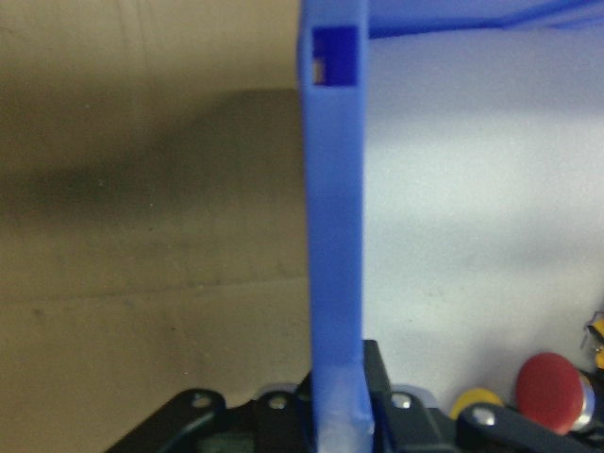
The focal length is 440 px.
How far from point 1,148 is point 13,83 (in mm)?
38

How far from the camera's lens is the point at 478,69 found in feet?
0.853

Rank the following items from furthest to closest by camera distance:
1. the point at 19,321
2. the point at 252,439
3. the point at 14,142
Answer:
the point at 19,321
the point at 14,142
the point at 252,439

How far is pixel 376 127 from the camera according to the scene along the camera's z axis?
263mm

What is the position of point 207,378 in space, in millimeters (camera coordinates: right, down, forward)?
(-68, 105, 301)

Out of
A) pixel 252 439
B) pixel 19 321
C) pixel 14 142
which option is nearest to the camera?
pixel 252 439

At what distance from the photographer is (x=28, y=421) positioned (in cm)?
29.6

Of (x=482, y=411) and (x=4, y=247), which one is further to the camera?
(x=4, y=247)

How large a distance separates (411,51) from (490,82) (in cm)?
5.3

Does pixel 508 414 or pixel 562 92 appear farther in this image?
pixel 562 92

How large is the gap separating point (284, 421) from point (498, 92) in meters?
0.238

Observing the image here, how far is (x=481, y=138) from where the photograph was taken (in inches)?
10.70

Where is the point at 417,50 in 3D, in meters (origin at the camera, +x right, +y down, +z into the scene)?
(0.065, -0.103, 0.254)

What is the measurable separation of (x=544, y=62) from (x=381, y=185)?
12.1 centimetres

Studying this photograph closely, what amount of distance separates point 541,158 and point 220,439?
0.862ft

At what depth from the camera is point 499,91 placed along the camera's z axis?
10.42 inches

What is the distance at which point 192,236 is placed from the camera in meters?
0.273

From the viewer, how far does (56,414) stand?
29.6 cm

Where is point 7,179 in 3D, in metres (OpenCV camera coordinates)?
(-0.174, -0.028, 0.254)

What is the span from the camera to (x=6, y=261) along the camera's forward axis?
26.7 cm

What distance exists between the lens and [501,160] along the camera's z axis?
0.909ft

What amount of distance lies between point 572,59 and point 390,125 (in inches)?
4.63
